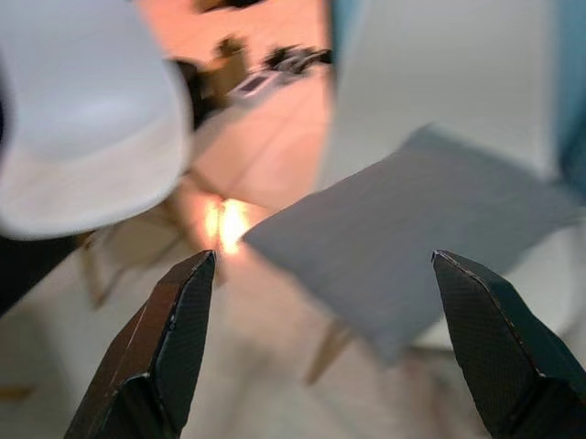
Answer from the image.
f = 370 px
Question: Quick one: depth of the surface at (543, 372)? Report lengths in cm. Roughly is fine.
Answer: Somewhere near 7 centimetres.

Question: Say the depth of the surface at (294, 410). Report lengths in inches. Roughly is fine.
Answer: 31 inches or so.

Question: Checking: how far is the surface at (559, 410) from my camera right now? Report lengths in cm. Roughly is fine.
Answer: Depth: 6 centimetres.

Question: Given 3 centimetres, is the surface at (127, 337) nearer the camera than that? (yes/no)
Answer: No.

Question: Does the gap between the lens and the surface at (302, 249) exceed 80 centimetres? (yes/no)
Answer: No.

